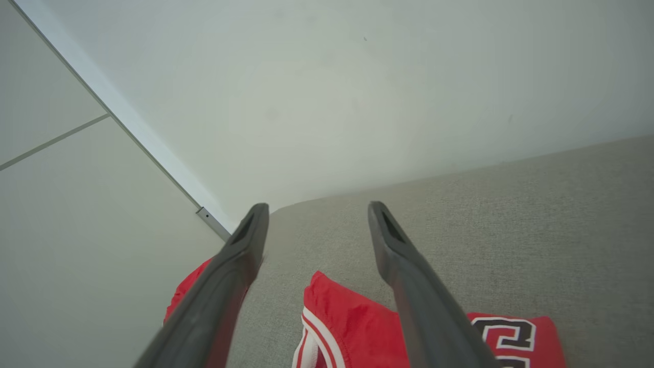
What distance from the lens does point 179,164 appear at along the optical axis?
3.457ft

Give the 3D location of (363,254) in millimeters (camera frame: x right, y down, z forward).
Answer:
(47, 95, 327)

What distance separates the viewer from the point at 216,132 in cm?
82.7

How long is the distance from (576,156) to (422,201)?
185 mm

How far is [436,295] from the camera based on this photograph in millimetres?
65

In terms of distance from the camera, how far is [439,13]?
38.0cm

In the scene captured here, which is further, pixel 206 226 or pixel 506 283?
pixel 206 226

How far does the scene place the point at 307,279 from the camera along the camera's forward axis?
1.136 ft

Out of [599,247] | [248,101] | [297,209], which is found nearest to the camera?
[599,247]

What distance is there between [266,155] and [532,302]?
2.328 ft

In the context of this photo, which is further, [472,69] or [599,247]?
[472,69]

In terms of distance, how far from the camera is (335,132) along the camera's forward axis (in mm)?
610

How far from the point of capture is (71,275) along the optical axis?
744 millimetres

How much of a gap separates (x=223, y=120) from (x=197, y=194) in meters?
0.475

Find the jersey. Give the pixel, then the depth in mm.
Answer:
[353, 327], 221 mm

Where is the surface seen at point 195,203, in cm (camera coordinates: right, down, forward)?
(-58.1, 9.8, 109.6)

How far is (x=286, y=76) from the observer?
57.8cm

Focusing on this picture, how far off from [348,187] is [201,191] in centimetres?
74.5
